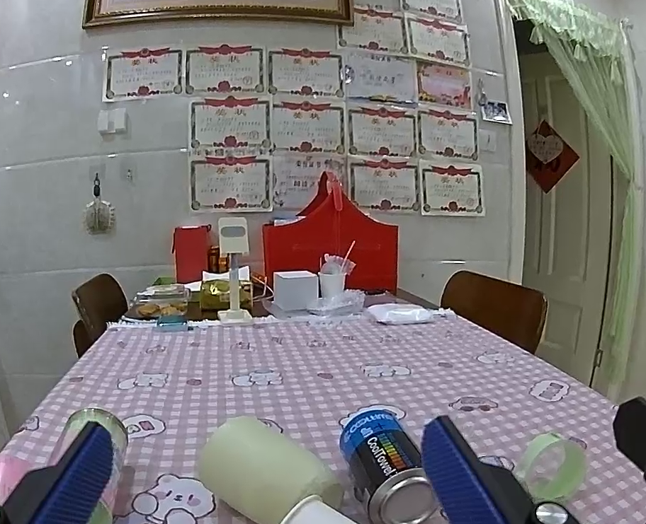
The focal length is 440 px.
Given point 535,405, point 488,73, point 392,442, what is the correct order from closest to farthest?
1. point 392,442
2. point 535,405
3. point 488,73

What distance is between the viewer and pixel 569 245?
224.7cm

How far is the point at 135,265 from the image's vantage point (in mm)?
1392

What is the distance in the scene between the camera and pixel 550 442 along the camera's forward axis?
34.4 cm

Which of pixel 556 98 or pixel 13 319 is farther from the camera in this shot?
pixel 556 98

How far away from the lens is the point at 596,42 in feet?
5.591

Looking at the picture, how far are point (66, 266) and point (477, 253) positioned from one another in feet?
5.081

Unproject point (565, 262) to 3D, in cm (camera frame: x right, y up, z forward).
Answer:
(142.3, 3.4, 227.6)

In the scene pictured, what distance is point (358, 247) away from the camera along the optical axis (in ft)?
4.409

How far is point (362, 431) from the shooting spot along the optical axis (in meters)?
0.376

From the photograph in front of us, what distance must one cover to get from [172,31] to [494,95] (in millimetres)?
1262

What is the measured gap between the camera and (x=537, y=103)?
90.35 inches

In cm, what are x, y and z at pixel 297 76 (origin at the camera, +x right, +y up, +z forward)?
(-7.5, 65.8, 144.9)

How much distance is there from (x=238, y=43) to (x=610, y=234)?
2070 millimetres

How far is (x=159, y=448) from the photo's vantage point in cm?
42.2

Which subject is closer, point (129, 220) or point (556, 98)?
point (129, 220)

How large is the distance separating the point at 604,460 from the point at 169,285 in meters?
1.076

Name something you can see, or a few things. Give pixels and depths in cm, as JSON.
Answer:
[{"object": "pale green cup", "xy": [265, 471], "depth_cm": 30.0}, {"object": "blue can", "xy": [386, 471], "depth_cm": 30.9}, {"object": "green tape roll", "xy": [552, 465], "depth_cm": 35.7}]
